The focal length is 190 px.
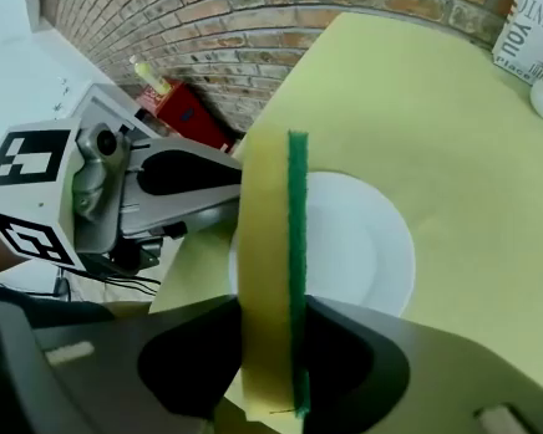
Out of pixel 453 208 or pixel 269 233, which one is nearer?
pixel 269 233

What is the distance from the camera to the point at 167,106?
28.08 inches

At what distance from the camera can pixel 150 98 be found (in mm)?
755

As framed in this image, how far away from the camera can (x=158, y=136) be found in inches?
53.25

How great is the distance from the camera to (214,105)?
89.6cm

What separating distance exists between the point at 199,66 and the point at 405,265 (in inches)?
35.85

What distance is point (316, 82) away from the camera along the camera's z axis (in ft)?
0.671

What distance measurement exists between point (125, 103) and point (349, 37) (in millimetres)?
2283

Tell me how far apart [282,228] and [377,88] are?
0.702ft

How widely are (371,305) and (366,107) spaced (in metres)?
0.199

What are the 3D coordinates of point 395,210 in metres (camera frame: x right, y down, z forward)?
(0.100, -0.004, 0.136)

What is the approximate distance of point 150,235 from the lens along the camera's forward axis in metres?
0.121

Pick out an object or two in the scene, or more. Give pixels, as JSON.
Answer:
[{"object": "table", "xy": [480, 219]}]

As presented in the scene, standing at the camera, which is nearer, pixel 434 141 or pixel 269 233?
pixel 269 233

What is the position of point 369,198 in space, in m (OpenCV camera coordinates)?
(0.081, -0.015, 0.145)

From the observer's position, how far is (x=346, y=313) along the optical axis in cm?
7.2

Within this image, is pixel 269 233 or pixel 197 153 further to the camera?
pixel 197 153

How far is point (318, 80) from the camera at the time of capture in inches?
8.08
